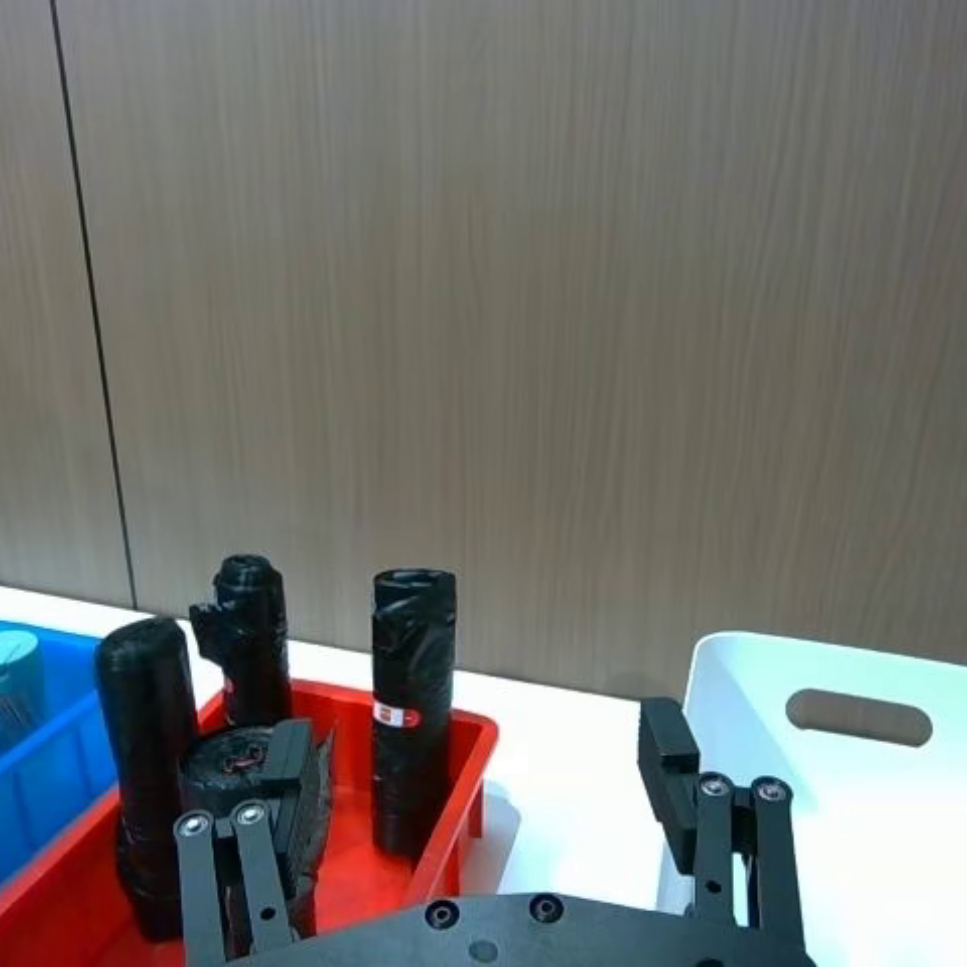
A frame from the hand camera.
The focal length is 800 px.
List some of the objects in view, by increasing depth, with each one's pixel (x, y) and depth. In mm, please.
1. black plastic bag roll: [222, 770]; 283 mm
2. black plastic bag roll: [142, 669]; 354 mm
3. black plastic bag roll: [413, 611]; 415 mm
4. black plastic bag roll: [244, 631]; 443 mm

